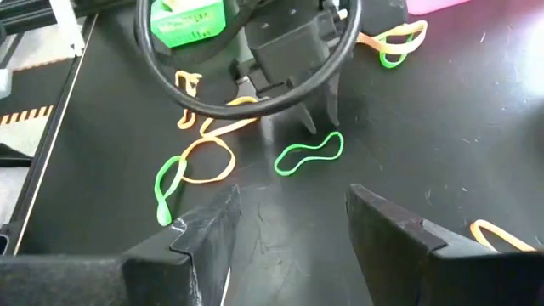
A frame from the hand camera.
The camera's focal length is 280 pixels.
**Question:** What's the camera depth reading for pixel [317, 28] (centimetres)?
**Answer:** About 17.2 cm

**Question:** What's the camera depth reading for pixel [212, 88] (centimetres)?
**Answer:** About 34.4 cm

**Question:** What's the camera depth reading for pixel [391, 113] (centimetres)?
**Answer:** About 28.7 cm

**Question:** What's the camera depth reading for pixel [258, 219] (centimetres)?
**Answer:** About 25.7 cm

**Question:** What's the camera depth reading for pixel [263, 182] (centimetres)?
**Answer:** About 27.5 cm

